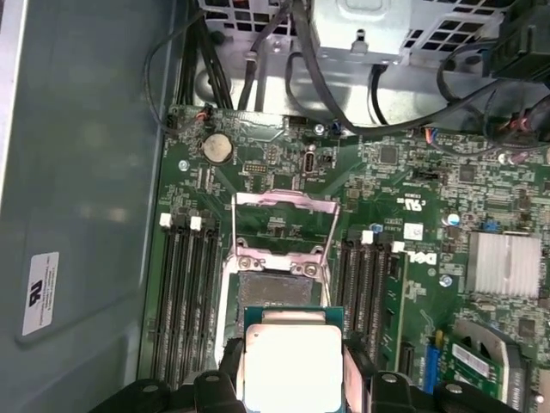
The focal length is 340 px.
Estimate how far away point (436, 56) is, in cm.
26.2
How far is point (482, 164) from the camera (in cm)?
24.6
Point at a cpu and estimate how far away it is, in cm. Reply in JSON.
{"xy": [292, 362], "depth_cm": 14.9}
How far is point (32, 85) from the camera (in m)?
0.106
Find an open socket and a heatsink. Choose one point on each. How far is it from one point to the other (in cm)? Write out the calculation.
Open socket: pixel (273, 288), depth ≈ 23.9 cm
Heatsink: pixel (507, 262), depth ≈ 23.3 cm
Offset across the image ≈ 16.3 cm
Depth offset = 23.9 - 23.3 = 0.6 cm
Straight-line distance = √(offset across the image² + depth offset²) = √(16.3² + 0.6²) = 16.3 cm
